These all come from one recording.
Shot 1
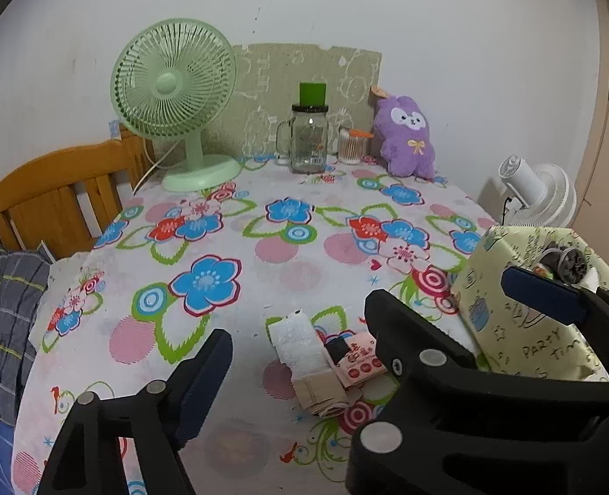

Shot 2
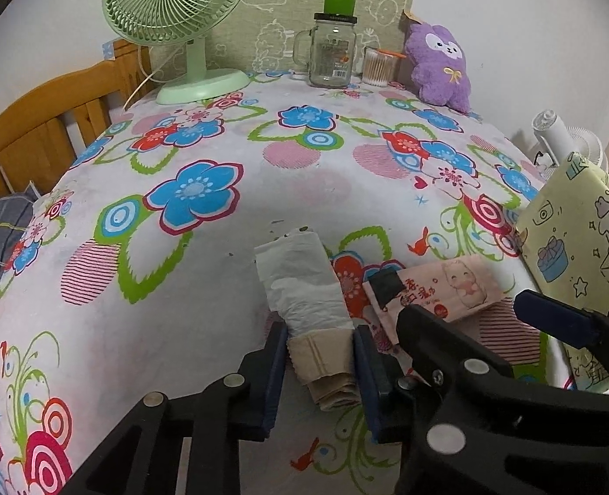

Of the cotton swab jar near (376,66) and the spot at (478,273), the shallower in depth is the spot at (478,273).
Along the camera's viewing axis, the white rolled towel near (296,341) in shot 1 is 0.211 metres out.
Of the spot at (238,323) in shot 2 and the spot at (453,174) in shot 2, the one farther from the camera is the spot at (453,174) in shot 2.
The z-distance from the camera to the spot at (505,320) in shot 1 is 0.175 metres.
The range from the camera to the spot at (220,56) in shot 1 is 0.333 metres.
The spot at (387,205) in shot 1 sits 0.444 metres from the camera.
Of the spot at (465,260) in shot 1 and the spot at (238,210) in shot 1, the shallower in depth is the spot at (465,260) in shot 1.
